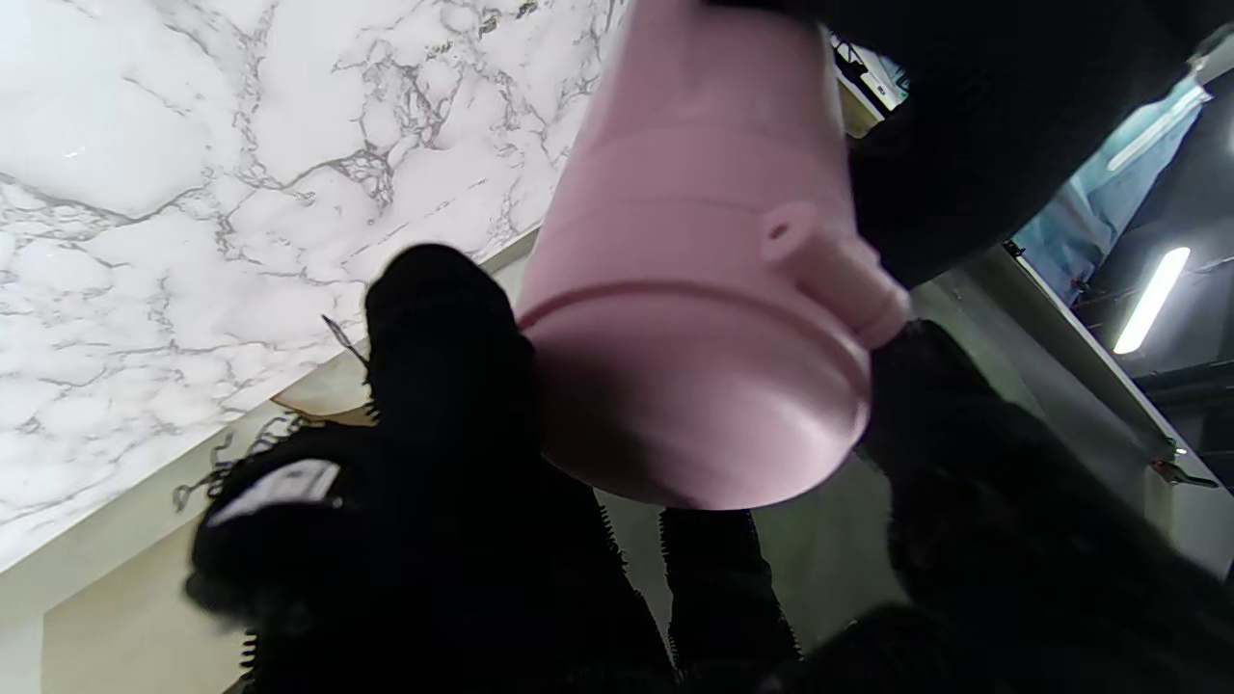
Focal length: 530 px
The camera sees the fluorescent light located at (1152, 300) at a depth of 282 centimeters.
